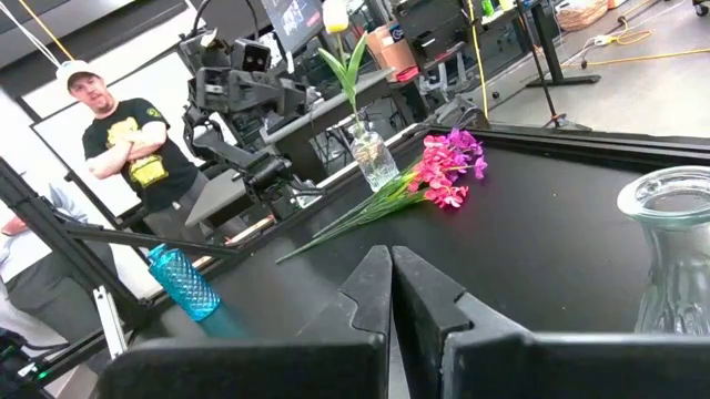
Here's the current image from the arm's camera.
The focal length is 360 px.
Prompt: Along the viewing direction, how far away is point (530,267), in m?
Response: About 0.332 m from the camera.

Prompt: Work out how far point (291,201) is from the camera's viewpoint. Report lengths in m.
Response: Maybe 0.767 m.

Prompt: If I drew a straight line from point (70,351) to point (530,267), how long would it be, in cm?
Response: Close to 86.5 cm.

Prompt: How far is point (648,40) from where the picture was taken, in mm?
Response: Roughly 2910 mm.

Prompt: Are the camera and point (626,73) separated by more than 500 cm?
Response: nope

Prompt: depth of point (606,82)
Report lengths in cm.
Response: The depth is 264.0 cm.

